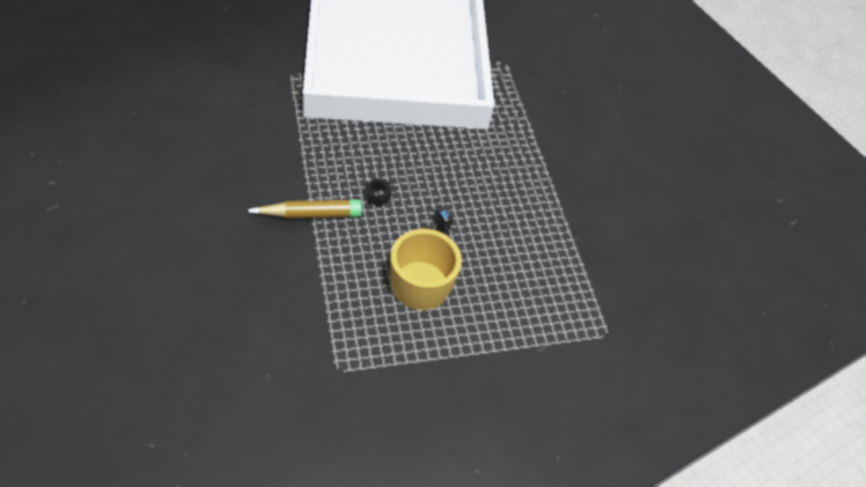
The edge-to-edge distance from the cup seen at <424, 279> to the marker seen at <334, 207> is 0.067m.
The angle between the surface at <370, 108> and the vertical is 0 degrees.
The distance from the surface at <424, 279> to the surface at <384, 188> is 0.115m.
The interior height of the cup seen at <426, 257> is 0.044m.
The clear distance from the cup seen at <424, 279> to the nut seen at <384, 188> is 0.071m.
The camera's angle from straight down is 37 degrees.
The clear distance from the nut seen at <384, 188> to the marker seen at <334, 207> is 0.010m.
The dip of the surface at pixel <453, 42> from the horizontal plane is 0 degrees.
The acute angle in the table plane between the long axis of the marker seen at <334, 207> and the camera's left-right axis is 7 degrees.
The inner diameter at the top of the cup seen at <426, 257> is 0.057m.
